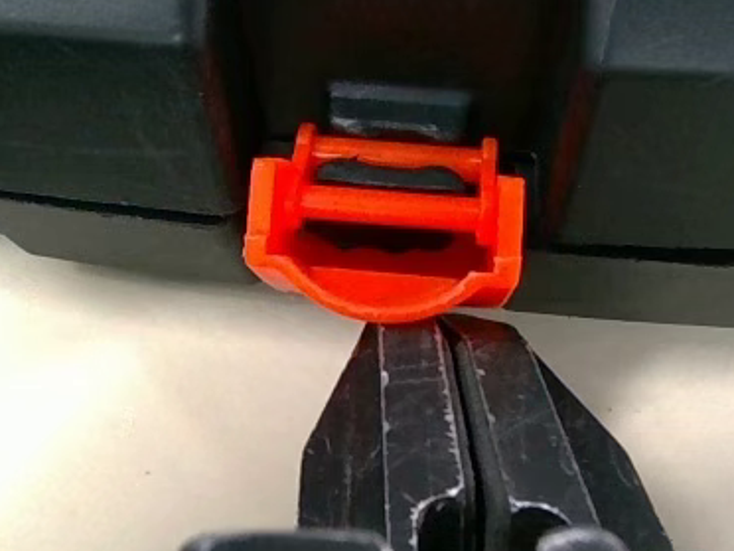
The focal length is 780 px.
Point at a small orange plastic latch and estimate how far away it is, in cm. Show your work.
Location: (377, 253)
Opposite edges: (249, 216), (522, 237)
Apparent span = √((522 − 249)² + (237 − 216)²) = 274 px
Actual span ≈ 2.7 cm
Distance from the camera = focal length × actual span ÷ apparent span = 780 × 2.7 ÷ 274 = 7.7 cm
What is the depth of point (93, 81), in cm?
7.0
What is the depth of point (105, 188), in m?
0.089
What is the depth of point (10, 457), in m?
0.111
